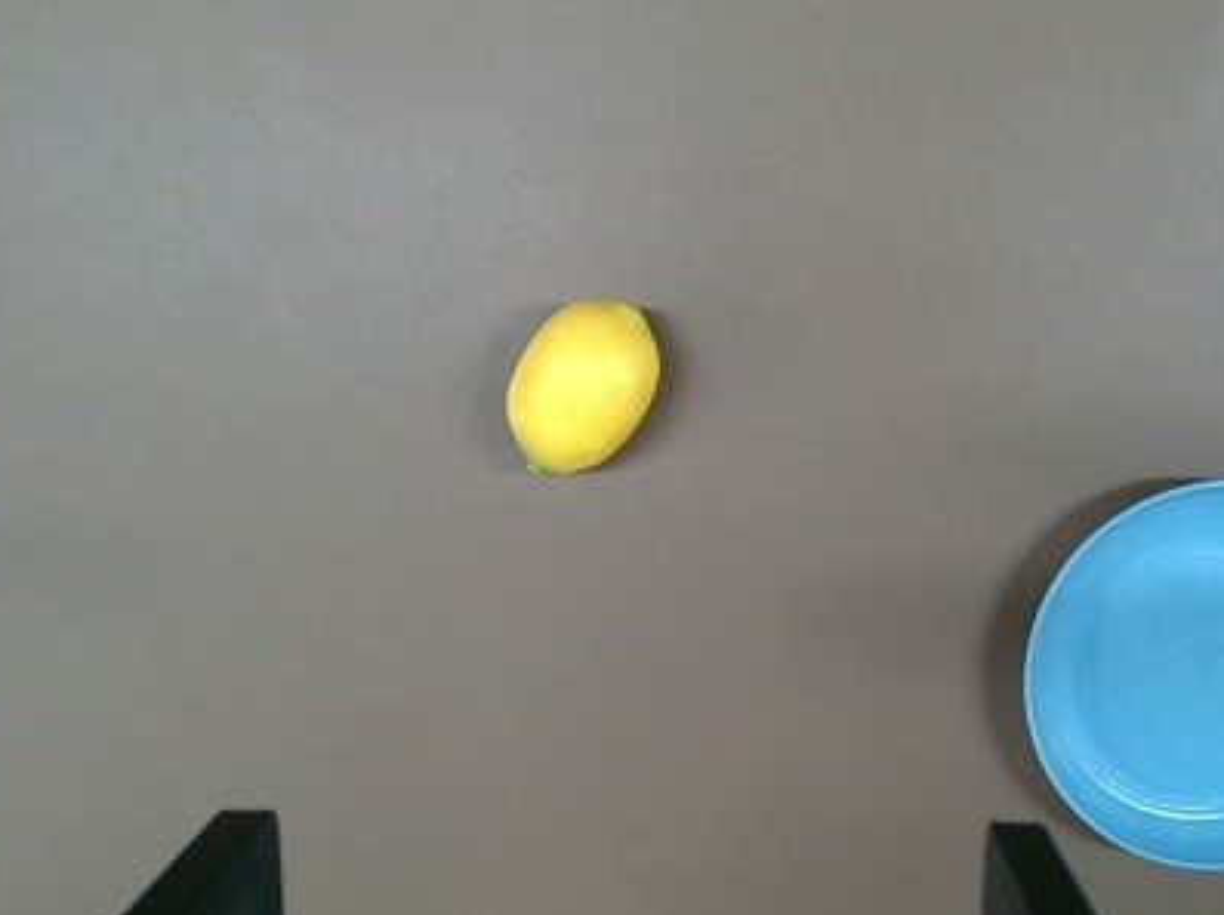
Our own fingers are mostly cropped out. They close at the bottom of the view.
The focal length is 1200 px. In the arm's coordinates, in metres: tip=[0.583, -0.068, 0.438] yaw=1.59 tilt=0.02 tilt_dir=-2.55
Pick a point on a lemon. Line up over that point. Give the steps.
Lemon: pixel (587, 371)
Where the gripper would land: (700, 494)
Gap right in the picture ≈ -0.049 m
Gap up in the picture ≈ 0.063 m
Picture right, in the arm's axes = (cos(yaw), sin(yaw)) = (cos(1.59), sin(1.59)) = (-0.019, 1.000)
Picture up, in the arm's axes = (-sin(yaw), cos(yaw)) = (-1.000, -0.019)
Move = gap right × picture right + gap up × picture up = -0.049 × (-0.019, 1.000) + 0.063 × (-1.000, -0.019) = (-0.062, -0.050) m
Goal = tip + move = (0.583, -0.068) + (-0.062, -0.050) = (0.521, -0.118) m
Length of the move = √((-0.062)² + (-0.050)²) = 0.080 m
Lined up to begin with (within 0.02 m)? 0.080 ≥ 0.02, so no
